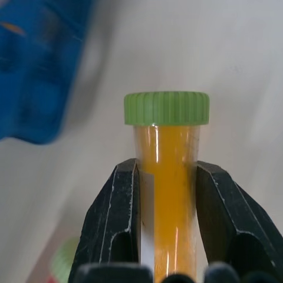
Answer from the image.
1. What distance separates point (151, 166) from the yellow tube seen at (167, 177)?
Best guess: 0.7cm.
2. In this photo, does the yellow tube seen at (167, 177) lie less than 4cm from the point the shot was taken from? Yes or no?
no
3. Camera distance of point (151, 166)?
8.6cm from the camera.
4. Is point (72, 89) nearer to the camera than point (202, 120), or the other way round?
Point (202, 120) is in front.
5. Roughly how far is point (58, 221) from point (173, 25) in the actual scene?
Looks like 15.5cm.
